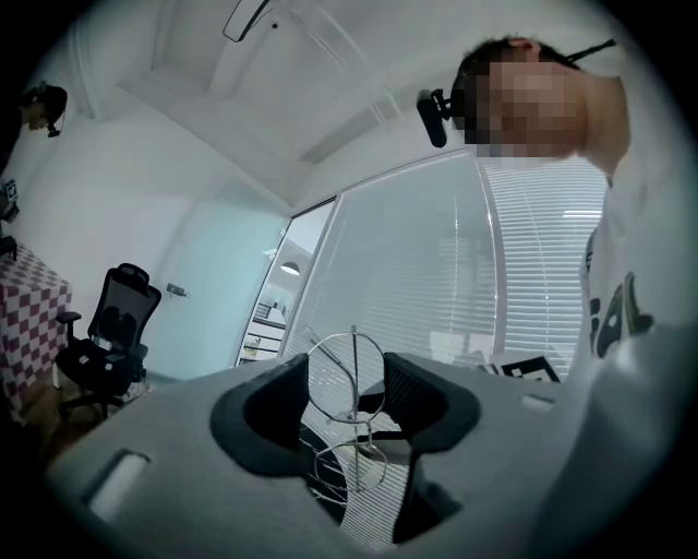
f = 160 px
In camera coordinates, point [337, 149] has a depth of 2.17 m.
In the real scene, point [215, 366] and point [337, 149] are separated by 3.35 m, point to point.
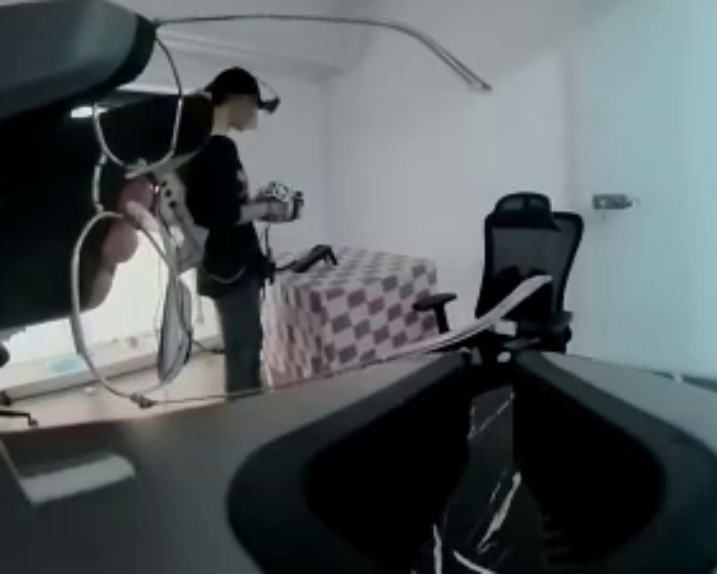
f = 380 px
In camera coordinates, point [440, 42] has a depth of 2.22 m.
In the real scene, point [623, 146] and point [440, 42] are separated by 1.47 m, point to point.
